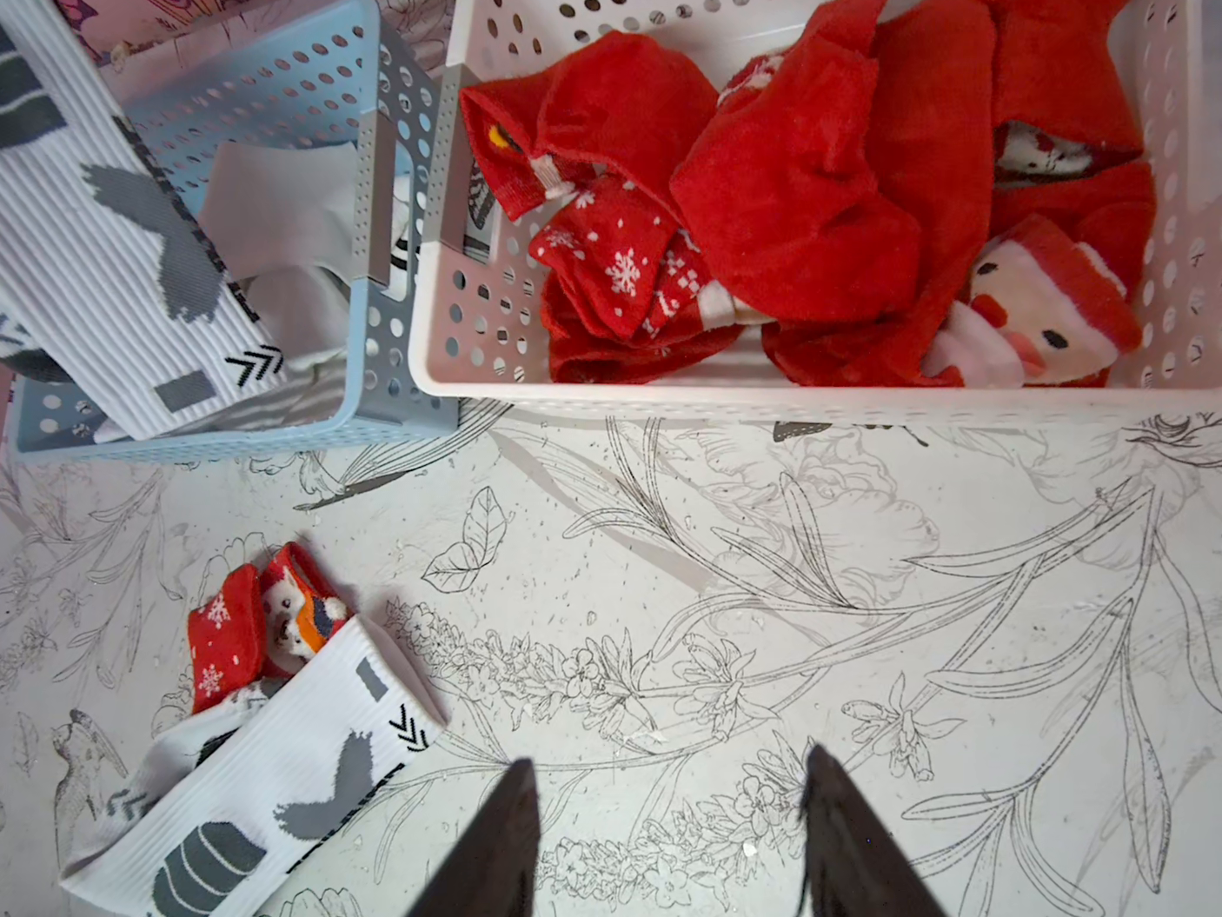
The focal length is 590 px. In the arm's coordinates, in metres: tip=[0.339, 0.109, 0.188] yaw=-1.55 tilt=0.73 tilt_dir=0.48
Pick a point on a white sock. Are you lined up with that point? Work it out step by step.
White sock: at (346, 725)
Spot straight below the gripper: (821, 656)
Offset right in the picture ≈ -0.261 m
Offset up in the picture ≈ -0.046 m
Picture right, in the arm's axes = (cos(yaw), sin(yaw)) = (cos(-1.55), sin(-1.55)) = (0.021, -1.000)
Picture up, in the arm's axes = (-sin(yaw), cos(yaw)) = (1.000, 0.021)
Move = offset right · picture right + offset up · picture up = -0.261 · (0.021, -1.000) + (-0.046) · (1.000, 0.021) = (-0.051, 0.260) m
Target = tip + move = (0.339, 0.109) + (-0.051, 0.260) = (0.288, 0.369) m
Length of the move = √((-0.051)² + 0.260²) = 0.265 m
Lined up (within 0.02 m)? 0.265 ≥ 0.02, so no
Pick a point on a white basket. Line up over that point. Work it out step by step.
White basket: at (722, 4)
Spot straight below the gripper: (821, 656)
Offset right in the picture ≈ -0.031 m
Offset up in the picture ≈ 0.290 m
Picture right, in the arm's axes = (cos(yaw), sin(yaw)) = (cos(-1.55), sin(-1.55)) = (0.021, -1.000)
Picture up, in the arm's axes = (-sin(yaw), cos(yaw)) = (1.000, 0.021)
Move = offset right · picture right + offset up · picture up = -0.031 · (0.021, -1.000) + 0.290 · (1.000, 0.021) = (0.289, 0.037) m
Target = tip + move = (0.339, 0.109) + (0.289, 0.037) = (0.628, 0.146) m
Length of the move = √(0.289² + 0.037²) = 0.291 m
Lined up to begin with (within 0.02 m)? 0.291 ≥ 0.02, so no
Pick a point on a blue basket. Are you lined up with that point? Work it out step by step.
Blue basket: at (259, 95)
Spot straight below the gripper: (821, 656)
Offset right in the picture ≈ -0.312 m
Offset up in the picture ≈ 0.299 m
Picture right, in the arm's axes = (cos(yaw), sin(yaw)) = (cos(-1.55), sin(-1.55)) = (0.021, -1.000)
Picture up, in the arm's axes = (-sin(yaw), cos(yaw)) = (1.000, 0.021)
Move = offset right · picture right + offset up · picture up = -0.312 · (0.021, -1.000) + 0.299 · (1.000, 0.021) = (0.292, 0.318) m
Target = tip + move = (0.339, 0.109) + (0.292, 0.318) = (0.631, 0.427) m
Length of the move = √(0.292² + 0.318²) = 0.432 m
Lined up (within 0.02 m)? 0.432 ≥ 0.02, so no
